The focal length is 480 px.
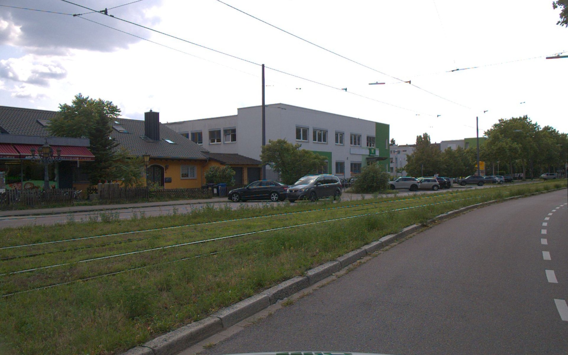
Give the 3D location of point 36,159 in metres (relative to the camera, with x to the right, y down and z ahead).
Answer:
(-15.50, -0.89, 29.36)

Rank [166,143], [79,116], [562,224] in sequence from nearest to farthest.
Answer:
[562,224]
[79,116]
[166,143]

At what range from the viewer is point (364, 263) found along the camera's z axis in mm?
8024

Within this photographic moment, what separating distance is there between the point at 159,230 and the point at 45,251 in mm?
3909

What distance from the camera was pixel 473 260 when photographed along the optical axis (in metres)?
8.53

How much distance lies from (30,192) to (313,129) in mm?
37297

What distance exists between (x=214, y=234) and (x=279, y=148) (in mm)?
25153

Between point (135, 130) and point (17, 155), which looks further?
point (135, 130)

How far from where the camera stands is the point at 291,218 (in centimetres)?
1724

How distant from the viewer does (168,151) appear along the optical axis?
146 feet

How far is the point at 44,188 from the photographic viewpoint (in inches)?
1248

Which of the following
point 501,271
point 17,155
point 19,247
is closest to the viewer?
point 501,271

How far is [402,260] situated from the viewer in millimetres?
8368

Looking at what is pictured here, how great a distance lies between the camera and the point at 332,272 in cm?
710

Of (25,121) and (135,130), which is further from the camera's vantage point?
(135,130)

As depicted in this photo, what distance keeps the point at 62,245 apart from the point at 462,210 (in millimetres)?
14054

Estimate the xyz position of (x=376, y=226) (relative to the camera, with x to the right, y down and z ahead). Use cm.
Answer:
(224, 126, 1213)

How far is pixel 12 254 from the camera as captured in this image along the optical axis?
9.81m

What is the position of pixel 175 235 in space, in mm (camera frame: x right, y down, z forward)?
(-2927, 1505, 12328)

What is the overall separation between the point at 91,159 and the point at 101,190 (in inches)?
82.0

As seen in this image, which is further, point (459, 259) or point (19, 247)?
point (19, 247)

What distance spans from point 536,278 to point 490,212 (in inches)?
462

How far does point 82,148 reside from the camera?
107ft
